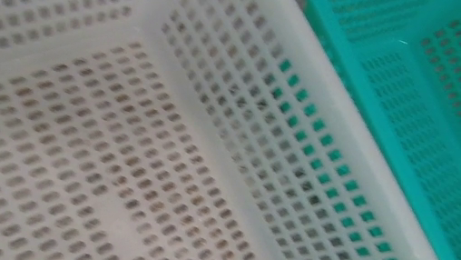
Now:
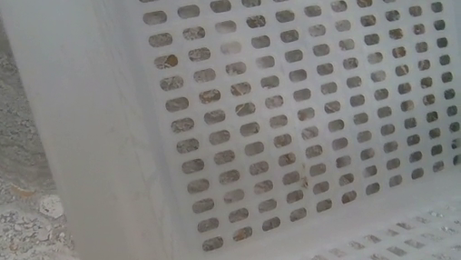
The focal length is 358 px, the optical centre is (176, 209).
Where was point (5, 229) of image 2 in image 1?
out of view
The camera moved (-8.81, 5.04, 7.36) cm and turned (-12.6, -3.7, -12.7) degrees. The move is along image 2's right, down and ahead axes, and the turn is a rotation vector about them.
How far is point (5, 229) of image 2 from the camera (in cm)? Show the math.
In image 1: out of view, so can't triangulate
Estimated depth ≈ 15.1 cm
